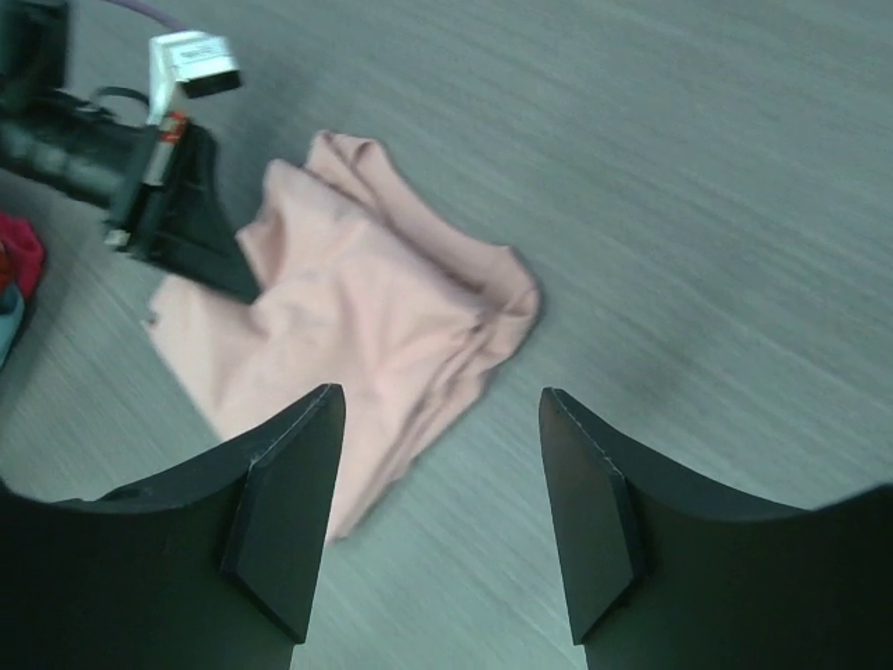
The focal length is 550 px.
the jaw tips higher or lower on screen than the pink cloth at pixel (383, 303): lower
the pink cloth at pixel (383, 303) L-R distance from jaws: 1.6 inches to the left
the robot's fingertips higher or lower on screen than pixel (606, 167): lower
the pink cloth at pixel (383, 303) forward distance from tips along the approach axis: 6.2 inches
